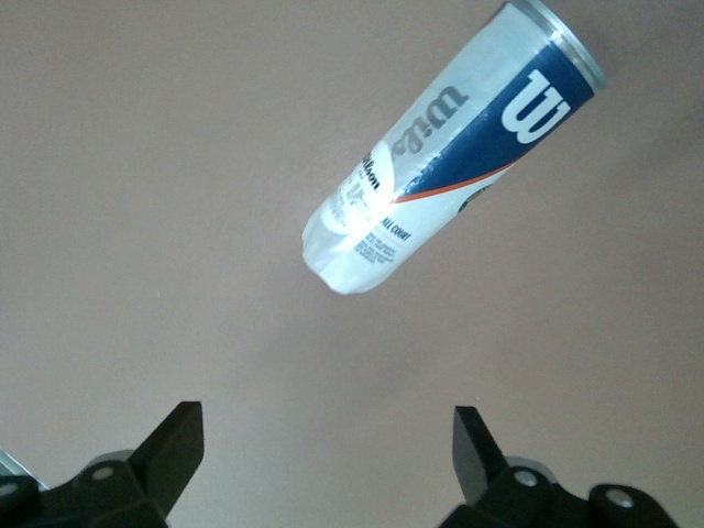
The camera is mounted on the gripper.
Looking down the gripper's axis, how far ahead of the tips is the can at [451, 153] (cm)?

about 9.3 centimeters

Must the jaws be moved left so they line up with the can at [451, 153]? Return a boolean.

false

